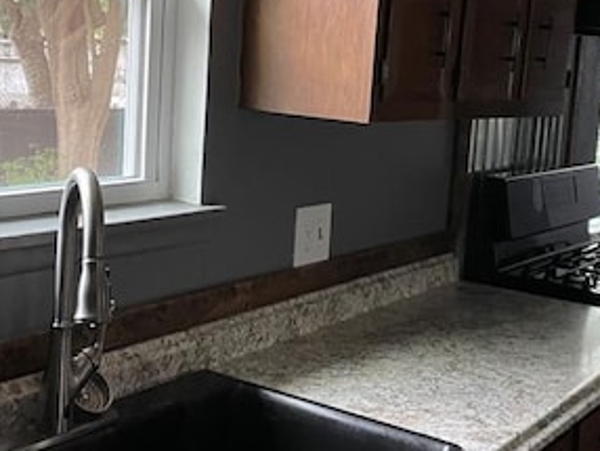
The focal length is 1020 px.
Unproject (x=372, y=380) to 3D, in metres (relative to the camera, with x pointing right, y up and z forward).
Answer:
(0.13, -0.29, 1.92)

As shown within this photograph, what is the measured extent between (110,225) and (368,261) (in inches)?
35.9

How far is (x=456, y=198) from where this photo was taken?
2837 millimetres

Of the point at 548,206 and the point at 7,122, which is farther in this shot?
the point at 548,206

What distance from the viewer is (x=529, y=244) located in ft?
9.98

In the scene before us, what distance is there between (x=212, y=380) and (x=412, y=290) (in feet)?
3.04

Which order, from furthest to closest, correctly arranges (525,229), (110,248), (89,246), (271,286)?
(525,229) → (271,286) → (110,248) → (89,246)

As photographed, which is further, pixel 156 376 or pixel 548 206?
pixel 548 206

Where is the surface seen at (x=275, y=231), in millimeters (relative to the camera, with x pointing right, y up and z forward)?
(-51, -12, 2142)

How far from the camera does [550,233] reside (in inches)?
124

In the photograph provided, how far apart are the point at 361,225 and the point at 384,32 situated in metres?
0.70

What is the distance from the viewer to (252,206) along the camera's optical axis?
6.79 ft

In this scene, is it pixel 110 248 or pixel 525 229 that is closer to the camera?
pixel 110 248

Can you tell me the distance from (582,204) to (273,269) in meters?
1.57

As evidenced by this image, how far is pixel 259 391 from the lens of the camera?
1811 millimetres

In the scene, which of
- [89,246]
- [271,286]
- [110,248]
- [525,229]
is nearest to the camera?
[89,246]

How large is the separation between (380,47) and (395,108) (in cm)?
14

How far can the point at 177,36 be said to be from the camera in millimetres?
1930

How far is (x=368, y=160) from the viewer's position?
243 cm

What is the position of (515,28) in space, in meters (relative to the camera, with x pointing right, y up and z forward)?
(0.48, 0.44, 2.27)

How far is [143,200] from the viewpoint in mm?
1926

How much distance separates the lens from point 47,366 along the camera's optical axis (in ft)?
5.14

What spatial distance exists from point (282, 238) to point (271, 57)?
1.34ft
